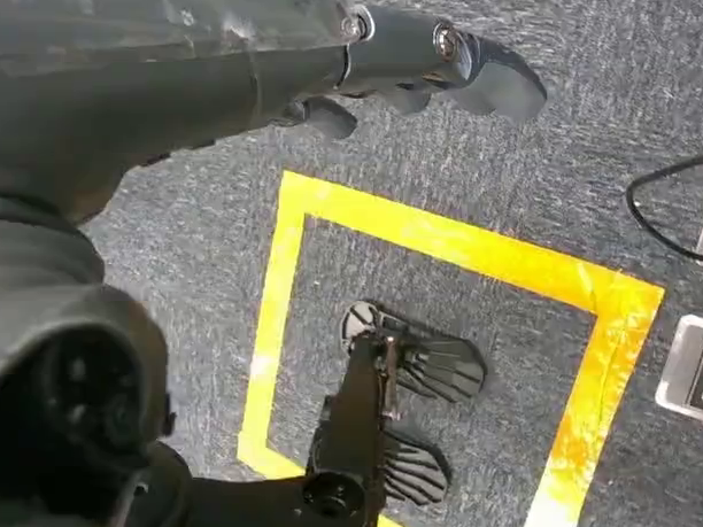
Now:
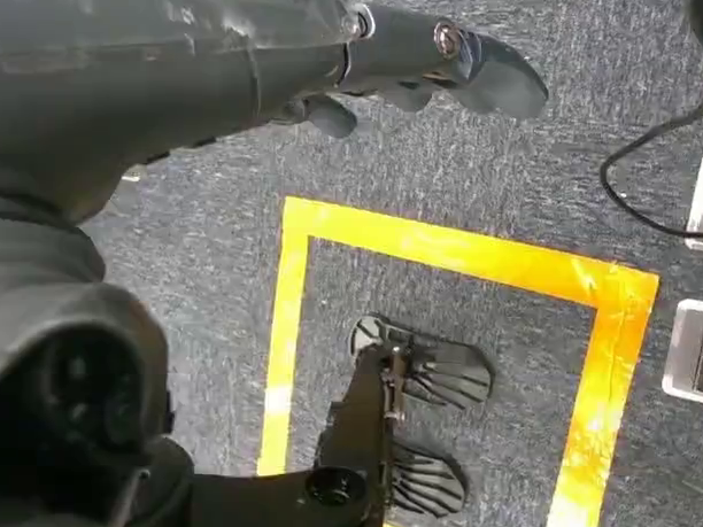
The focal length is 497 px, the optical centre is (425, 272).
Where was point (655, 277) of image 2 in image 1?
[660, 290]
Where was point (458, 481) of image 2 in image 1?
[442, 472]
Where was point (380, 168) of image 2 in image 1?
[386, 150]
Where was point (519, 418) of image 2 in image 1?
[508, 416]
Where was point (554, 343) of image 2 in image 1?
[550, 346]
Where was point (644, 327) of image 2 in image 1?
[644, 338]
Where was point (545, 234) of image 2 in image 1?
[551, 236]
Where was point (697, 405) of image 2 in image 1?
[688, 419]
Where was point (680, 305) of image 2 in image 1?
[682, 320]
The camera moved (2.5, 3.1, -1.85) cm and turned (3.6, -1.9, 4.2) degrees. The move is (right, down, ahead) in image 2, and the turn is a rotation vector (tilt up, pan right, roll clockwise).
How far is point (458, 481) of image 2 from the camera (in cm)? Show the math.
Same point in image 1: (442, 472)
Lens distortion: small
With the camera's turn undone = (442, 472) rotated by (-3.6, 1.9, -4.2) degrees = (475, 507)
Disparity in y = 507 − 481 = 26 px
Pixels from centre = 507 − 272 = 235 px
Depth = (focal length × move down − pixels from centre × move ahead) ÷ disparity = (497 × 3.1 − 235 × (-1.85)) ÷ 26 = (1540.7 − (-434.75)) ÷ 26 = 1975.45 ÷ 26 = 76.0 cm
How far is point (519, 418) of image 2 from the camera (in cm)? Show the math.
Same point in image 1: (508, 416)
Lens distortion: small
With the camera's turn undone = (508, 416) rotated by (-3.6, 1.9, -4.2) degrees = (539, 444)
Disparity in y = 444 − 418 = 26 px
Pixels from centre = 444 − 272 = 172 px
Depth = (focal length × move down − pixels from centre × move ahead) ÷ disparity = (497 × 3.1 − 172 × (-1.85)) ÷ 26 = (1540.7 − (-318.2)) ÷ 26 = 1858.9 ÷ 26 = 71.5 cm
